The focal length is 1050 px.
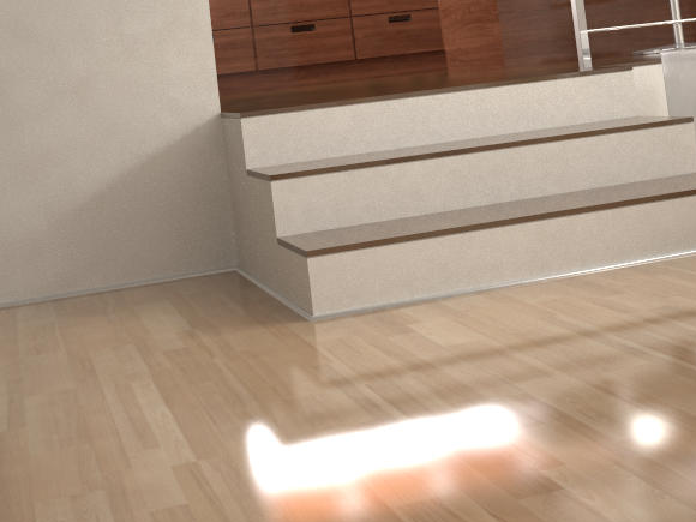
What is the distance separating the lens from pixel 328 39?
6.15 meters

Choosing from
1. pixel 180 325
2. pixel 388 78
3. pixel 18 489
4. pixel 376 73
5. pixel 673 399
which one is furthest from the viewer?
pixel 376 73

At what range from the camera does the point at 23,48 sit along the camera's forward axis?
111 inches

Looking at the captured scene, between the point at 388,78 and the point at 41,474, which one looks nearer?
the point at 41,474

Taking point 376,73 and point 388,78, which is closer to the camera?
point 388,78

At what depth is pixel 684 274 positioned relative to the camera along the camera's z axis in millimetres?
2475

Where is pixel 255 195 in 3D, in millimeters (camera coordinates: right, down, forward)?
(-240, -168, 2757)

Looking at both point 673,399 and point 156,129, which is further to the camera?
point 156,129

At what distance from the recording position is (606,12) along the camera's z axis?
4812 millimetres

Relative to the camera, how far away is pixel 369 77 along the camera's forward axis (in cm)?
629

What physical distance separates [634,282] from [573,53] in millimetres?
2564

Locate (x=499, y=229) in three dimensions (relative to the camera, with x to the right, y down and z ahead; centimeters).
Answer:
(35, -8, 251)

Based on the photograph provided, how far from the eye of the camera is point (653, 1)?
4.89 m

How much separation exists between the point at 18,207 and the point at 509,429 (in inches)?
67.8

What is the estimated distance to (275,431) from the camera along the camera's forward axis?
1.72m

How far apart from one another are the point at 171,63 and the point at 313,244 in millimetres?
835

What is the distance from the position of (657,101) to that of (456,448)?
7.27ft

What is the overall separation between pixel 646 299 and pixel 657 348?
0.36 meters

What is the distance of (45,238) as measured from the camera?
2909 mm

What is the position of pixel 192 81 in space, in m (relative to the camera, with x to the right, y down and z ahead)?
(-0.44, -0.51, 2.98)

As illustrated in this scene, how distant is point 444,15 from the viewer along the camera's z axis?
204 inches

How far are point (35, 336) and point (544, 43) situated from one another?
9.78 feet

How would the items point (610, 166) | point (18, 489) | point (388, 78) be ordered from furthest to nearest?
point (388, 78)
point (610, 166)
point (18, 489)
